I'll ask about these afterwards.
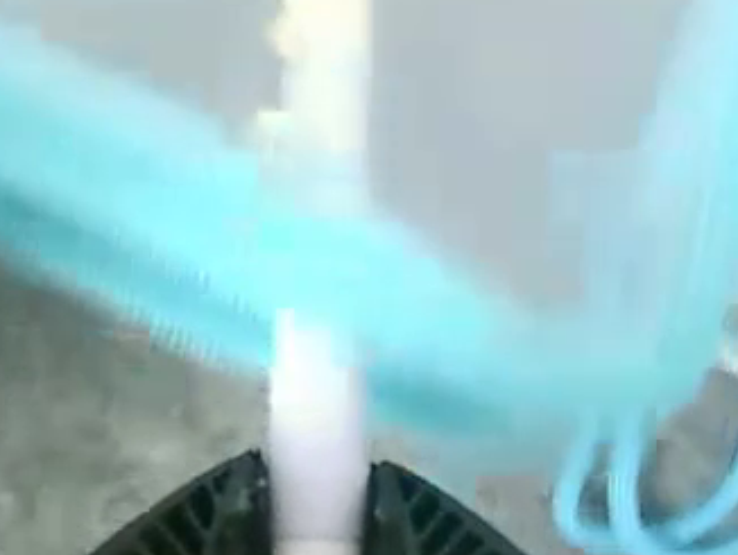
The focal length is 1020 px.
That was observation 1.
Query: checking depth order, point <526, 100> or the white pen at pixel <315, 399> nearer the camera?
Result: The white pen at pixel <315, 399>.
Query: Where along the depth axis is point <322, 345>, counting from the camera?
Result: 13.8 cm.
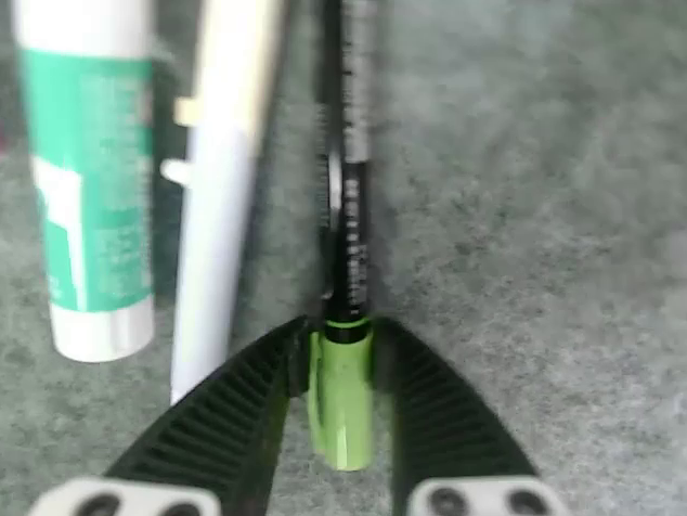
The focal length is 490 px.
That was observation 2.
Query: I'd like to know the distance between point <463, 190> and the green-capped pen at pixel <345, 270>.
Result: 3.1 cm.
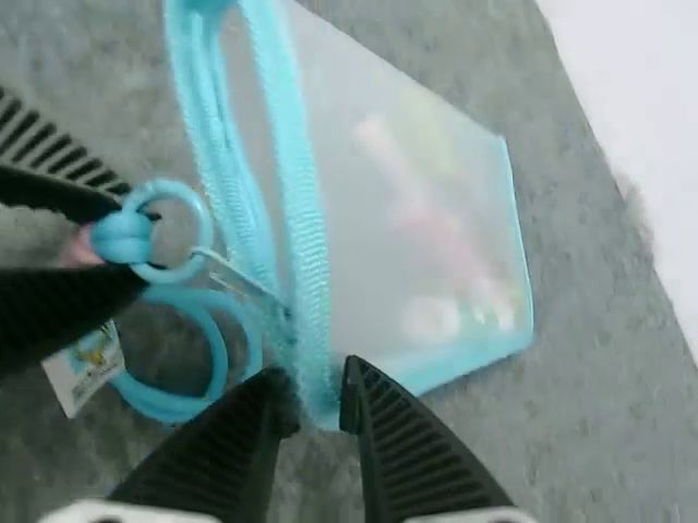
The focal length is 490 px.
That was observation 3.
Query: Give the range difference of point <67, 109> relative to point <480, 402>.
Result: -7.3 cm.
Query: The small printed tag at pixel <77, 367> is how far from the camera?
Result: 17.2 cm.
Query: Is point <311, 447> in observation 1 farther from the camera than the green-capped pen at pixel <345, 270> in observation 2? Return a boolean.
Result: True
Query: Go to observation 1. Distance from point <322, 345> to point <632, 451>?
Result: 12.0 cm.
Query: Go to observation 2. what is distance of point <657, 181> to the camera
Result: 10.5 cm.
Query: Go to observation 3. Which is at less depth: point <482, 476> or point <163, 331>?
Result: Point <482, 476>.
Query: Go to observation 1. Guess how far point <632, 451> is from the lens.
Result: 23.2 cm.
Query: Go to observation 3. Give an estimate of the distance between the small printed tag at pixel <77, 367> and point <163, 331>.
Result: 3.0 cm.
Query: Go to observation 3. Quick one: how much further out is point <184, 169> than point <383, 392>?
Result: 9.8 cm.
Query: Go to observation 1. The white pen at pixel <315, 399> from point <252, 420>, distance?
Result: 10.1 cm.
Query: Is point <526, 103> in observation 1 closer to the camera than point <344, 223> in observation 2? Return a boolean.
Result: False
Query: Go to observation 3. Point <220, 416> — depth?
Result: 9.7 cm.
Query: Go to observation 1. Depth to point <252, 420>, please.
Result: 23.3 cm.
